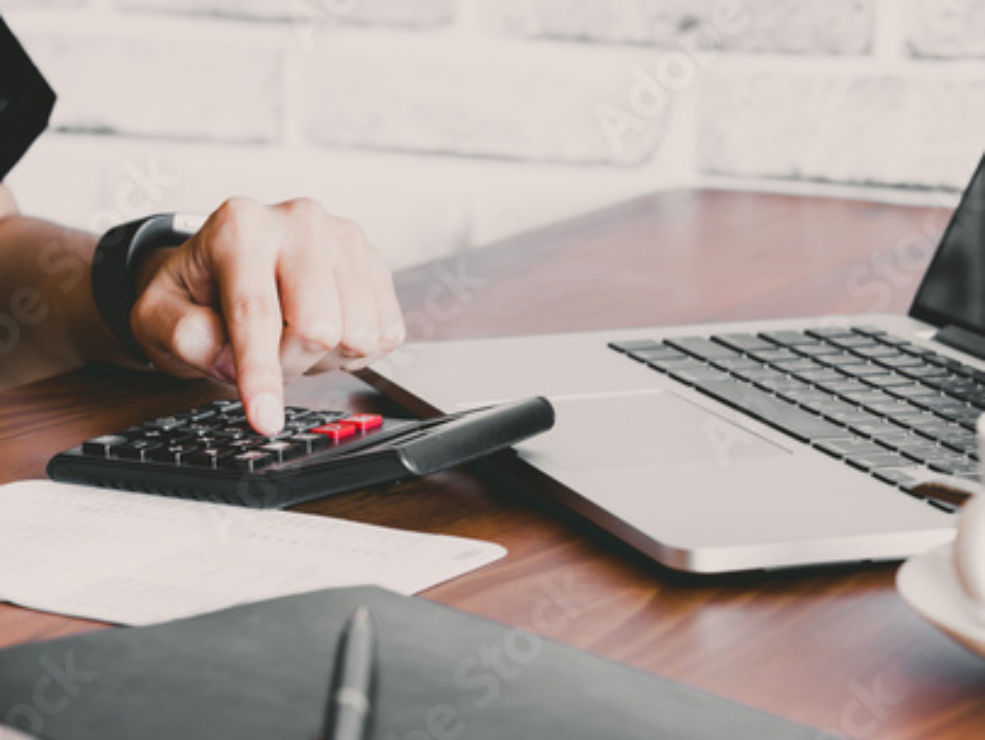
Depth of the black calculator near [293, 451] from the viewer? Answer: About 0.775 m.
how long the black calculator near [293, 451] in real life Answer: About 0.171 m.
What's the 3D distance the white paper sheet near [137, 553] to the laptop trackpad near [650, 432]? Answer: About 0.195 m.
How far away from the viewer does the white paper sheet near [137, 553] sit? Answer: About 0.715 m.
